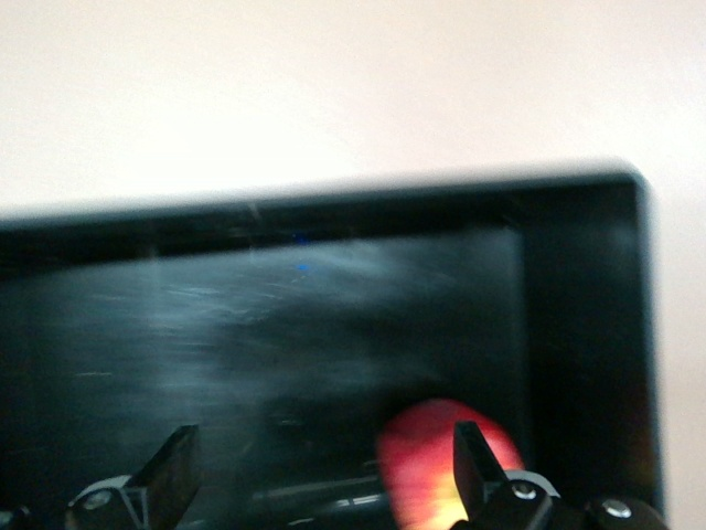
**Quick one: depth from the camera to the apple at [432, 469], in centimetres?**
20.8 centimetres

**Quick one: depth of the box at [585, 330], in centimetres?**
20.7 centimetres

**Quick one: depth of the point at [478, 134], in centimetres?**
25.8 centimetres

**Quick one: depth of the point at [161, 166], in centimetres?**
23.9 centimetres

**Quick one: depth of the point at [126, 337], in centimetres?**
24.2 centimetres

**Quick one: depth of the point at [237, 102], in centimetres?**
24.2 centimetres

